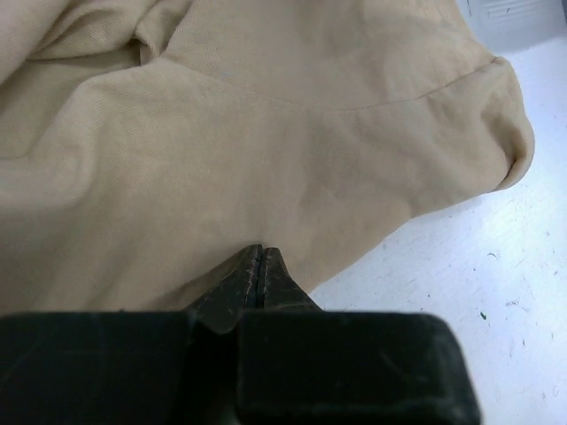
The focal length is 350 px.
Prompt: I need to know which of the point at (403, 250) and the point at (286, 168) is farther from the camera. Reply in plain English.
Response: Of the point at (403, 250) and the point at (286, 168), the one sitting further away is the point at (403, 250).

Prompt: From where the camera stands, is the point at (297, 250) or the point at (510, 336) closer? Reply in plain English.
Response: Measured from the camera, the closer of the point at (297, 250) and the point at (510, 336) is the point at (297, 250).

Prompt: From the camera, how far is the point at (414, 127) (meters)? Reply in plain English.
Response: The z-distance from the camera to the point at (414, 127) is 0.173 metres.

